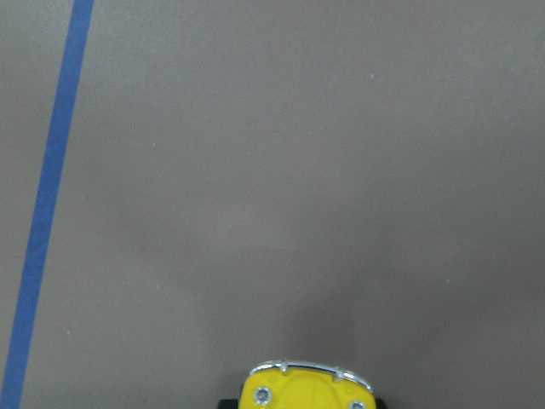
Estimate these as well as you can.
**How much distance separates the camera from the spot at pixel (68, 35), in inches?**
7.6 in

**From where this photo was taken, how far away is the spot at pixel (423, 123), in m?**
0.180 m

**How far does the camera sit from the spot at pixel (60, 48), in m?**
0.192 m

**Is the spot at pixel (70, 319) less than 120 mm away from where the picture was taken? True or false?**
false

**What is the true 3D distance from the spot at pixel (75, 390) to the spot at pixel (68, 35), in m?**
0.170 m

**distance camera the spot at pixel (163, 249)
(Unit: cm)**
18.5 cm

